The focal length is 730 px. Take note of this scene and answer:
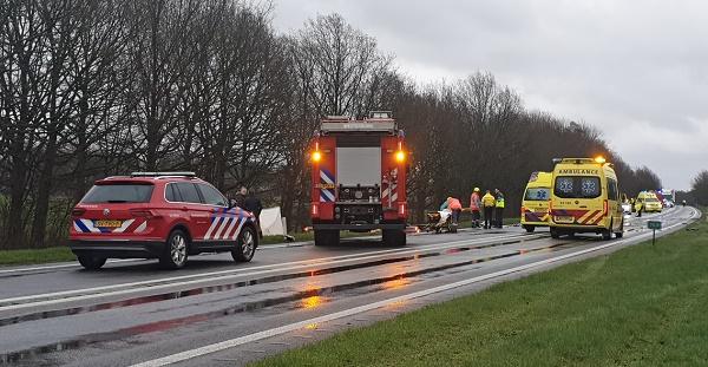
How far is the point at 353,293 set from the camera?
10695 mm

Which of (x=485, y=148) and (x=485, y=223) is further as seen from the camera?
(x=485, y=148)

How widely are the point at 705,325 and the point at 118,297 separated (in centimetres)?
716

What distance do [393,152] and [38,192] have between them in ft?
44.6

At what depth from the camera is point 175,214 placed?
13453mm

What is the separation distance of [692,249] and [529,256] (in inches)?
172

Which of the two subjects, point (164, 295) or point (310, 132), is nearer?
point (164, 295)

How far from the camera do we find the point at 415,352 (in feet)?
21.2

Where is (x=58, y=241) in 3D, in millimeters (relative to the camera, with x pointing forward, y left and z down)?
(25109, 10186, 1993)

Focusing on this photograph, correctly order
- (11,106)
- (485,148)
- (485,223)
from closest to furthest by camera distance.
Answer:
(11,106)
(485,223)
(485,148)

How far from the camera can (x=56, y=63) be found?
24391mm

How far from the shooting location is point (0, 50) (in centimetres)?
2331

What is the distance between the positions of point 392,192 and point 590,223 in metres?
8.86

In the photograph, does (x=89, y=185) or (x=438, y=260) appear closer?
(x=438, y=260)

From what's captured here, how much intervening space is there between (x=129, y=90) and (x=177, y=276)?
1590cm

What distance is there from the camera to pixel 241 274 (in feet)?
42.7

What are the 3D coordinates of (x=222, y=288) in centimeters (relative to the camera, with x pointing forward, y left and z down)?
(1099, 198, 158)

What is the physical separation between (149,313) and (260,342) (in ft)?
7.15

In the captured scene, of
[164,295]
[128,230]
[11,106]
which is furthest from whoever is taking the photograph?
[11,106]

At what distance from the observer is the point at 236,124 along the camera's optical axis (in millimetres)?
34031

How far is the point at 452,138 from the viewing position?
6022cm

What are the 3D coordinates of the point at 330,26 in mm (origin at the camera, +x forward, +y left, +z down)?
(54094, 1708, -11651)

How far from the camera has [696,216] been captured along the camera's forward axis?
66375mm
